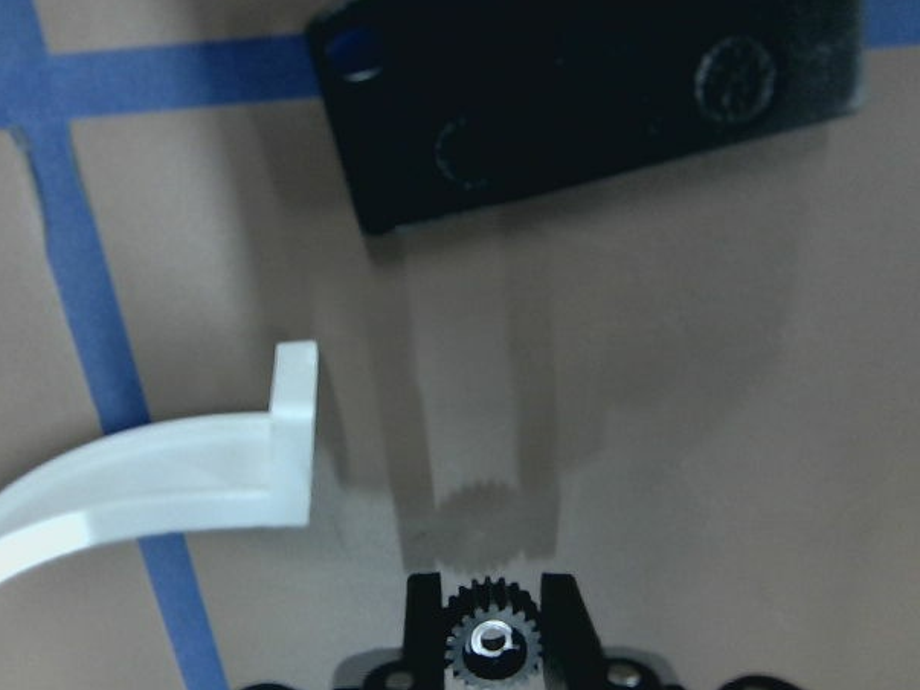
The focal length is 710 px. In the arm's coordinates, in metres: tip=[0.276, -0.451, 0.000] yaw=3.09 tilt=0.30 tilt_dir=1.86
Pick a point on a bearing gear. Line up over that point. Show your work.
Bearing gear: pixel (495, 632)
Spot straight below the gripper: (490, 618)
Error right in the picture: about -0.001 m
Error up in the picture: about 0.004 m
Picture right, in the arm's axes = (cos(yaw), sin(yaw)) = (cos(3.09), sin(3.09)) = (-0.999, 0.052)
Picture up, in the arm's axes = (-sin(yaw), cos(yaw)) = (-0.052, -0.999)
Move = error right * picture right + error up * picture up = -0.001 * (-0.999, 0.052) + 0.004 * (-0.052, -0.999) = (0.001, -0.004) m
Target = tip + move = (0.276, -0.451) + (0.001, -0.004) = (0.277, -0.455) m
Distance to move = sqrt(0.001^2 + (-0.004)^2) = 0.004 m
Lined up already (within 0.02 m)? 0.004 < 0.02, so yes
